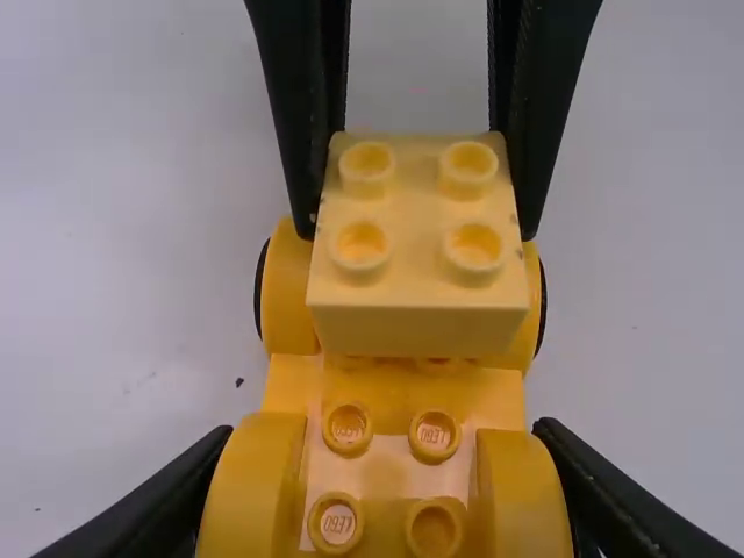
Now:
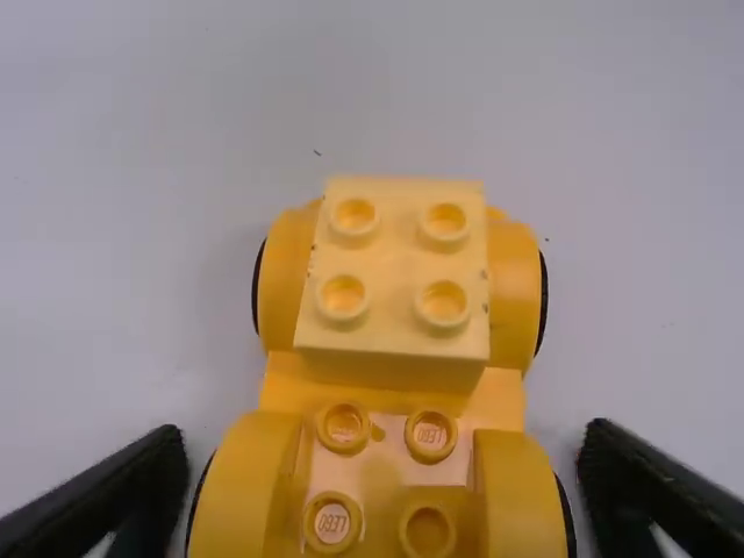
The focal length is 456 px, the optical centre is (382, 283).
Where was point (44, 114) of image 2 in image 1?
[19, 119]
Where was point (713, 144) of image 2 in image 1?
[679, 152]
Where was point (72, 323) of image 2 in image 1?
[44, 329]
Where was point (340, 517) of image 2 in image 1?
moved
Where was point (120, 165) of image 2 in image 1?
[96, 171]
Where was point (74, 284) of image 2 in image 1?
[48, 289]
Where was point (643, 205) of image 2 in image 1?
[612, 210]
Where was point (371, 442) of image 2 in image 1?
moved
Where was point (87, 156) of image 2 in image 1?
[63, 161]
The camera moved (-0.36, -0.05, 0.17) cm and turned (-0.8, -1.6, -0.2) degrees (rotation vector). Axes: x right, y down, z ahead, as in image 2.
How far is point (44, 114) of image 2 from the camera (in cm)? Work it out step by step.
Match in image 1: (19, 119)
Lens distortion: small
Corrected for the turn = (19, 119) rotated by (0.8, 1.6, 0.2) degrees = (38, 114)
Disparity in x = 38 - 44 = -6 px, too small to triangulate
Depth by eye ~ 16.1 cm
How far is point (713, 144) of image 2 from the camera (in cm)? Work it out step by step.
Match in image 1: (679, 152)
Lens distortion: small
Corrected for the turn = (679, 152) rotated by (0.8, 1.6, 0.2) degrees = (699, 144)
Disparity in x = 699 - 713 = -14 px
Pixels from centre = 699 - 382 = 317 px
Depth = (focal length * move right - pixels from centre * move ahead) / disparity = (456 * (-0.36) - 317 * 0.17) / (-14) = (-164.16 - 53.89) / (-14) = -218.05 / (-14) = 15.6 cm
